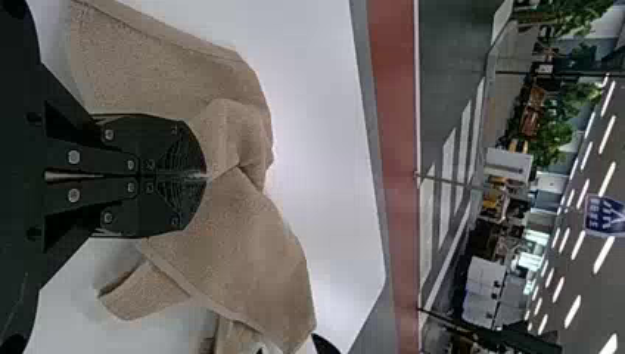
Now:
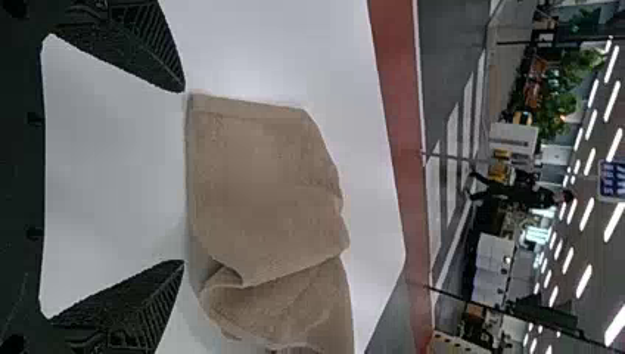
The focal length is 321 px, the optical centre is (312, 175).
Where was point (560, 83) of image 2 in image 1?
[558, 113]
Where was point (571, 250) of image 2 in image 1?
[561, 279]
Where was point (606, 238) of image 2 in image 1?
[595, 270]
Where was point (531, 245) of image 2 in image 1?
[523, 271]
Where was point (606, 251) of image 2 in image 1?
[595, 284]
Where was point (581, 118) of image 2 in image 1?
[577, 148]
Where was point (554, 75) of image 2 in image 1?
[553, 105]
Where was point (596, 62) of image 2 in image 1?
[593, 95]
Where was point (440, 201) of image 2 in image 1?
[432, 224]
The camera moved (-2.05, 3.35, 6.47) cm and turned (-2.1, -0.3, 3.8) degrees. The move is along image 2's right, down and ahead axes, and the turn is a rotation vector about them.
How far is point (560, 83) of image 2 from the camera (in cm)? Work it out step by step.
In image 1: (558, 113)
Lens distortion: small
Without the rotation = (558, 113) rotated by (2.1, 0.3, -3.8) degrees = (558, 84)
Parallax in x = 558 - 560 = -2 px, too small to triangulate
Estimated depth ≈ 869.8 cm
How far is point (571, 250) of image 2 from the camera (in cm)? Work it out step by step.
In image 1: (561, 279)
Lens distortion: small
Without the rotation = (561, 279) rotated by (2.1, 0.3, -3.8) degrees = (567, 250)
Parallax in x = 567 - 571 = -4 px, too small to triangulate
Estimated depth ≈ 684.0 cm
